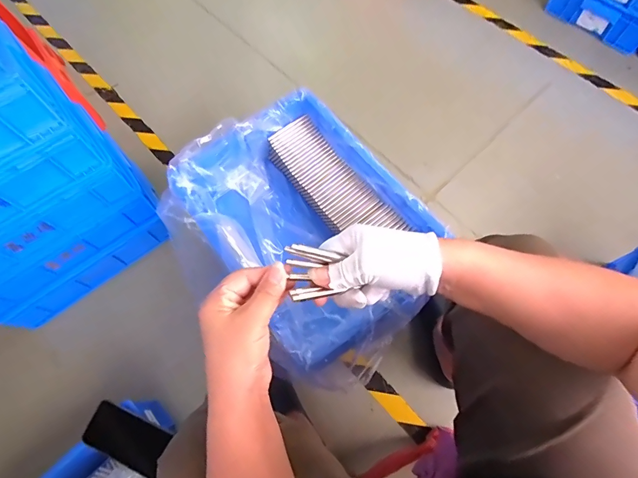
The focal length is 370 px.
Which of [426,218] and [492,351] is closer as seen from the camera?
[492,351]

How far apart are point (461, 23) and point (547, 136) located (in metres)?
0.449

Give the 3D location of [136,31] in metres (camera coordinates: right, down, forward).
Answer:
(-0.494, -0.562, 1.008)

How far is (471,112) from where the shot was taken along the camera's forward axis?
1.289m

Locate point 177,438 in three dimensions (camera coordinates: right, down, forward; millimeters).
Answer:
(-142, 200, 373)

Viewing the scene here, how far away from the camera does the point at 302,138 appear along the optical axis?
0.716 m

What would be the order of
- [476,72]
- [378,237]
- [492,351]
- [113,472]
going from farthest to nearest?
1. [476,72]
2. [113,472]
3. [492,351]
4. [378,237]

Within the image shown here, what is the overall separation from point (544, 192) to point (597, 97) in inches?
11.31

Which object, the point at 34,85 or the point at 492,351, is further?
the point at 34,85

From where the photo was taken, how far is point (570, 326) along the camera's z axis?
32.8cm

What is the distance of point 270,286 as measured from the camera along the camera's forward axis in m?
0.331

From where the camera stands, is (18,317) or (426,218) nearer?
(426,218)

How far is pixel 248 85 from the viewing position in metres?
1.138

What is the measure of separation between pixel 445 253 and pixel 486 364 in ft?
0.508

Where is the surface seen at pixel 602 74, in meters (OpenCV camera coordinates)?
(0.792, -0.459, 1.041)

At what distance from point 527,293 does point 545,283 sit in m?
0.019

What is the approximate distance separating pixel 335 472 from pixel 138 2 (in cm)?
114.7

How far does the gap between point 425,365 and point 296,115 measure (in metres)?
0.578

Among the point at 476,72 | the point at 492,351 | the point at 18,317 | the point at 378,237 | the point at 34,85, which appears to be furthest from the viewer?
the point at 476,72

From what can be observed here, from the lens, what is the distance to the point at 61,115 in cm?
55.7

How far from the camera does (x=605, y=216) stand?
106.4cm

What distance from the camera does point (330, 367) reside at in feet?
2.587

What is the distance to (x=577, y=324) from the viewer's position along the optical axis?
1.062ft
